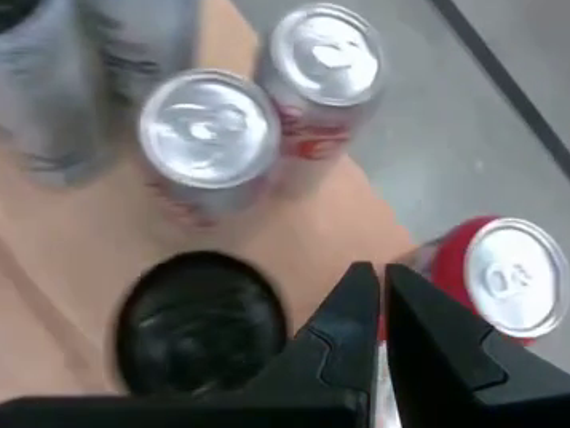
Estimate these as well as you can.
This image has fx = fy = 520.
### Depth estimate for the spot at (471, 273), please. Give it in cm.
Approx. 22.1 cm.

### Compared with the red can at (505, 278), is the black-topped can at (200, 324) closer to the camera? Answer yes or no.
Yes.

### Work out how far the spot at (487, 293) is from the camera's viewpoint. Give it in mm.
Approx. 220 mm.

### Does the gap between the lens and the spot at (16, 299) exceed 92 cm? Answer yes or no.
No.

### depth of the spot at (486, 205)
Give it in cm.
Approx. 148.8 cm.

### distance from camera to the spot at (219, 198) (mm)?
Approx. 219 mm.

